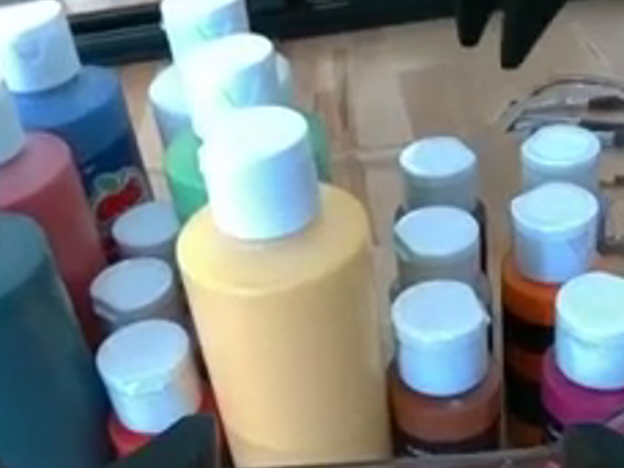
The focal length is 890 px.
[INFO] more remote of the point at (184, 247) and the point at (105, 116): the point at (105, 116)
[INFO] more remote of the point at (348, 91) and the point at (614, 362): the point at (348, 91)
[INFO] more remote of the point at (567, 132) and the tall yellow bottle at (283, 359): the point at (567, 132)
[INFO] more remote of the point at (359, 357) and the point at (537, 299): the point at (537, 299)
[INFO] straight-line distance the tall yellow bottle at (283, 359) to the point at (184, 247): 3.7 cm
[INFO] direct distance the point at (537, 299)–the point at (359, 357): 7.3 cm
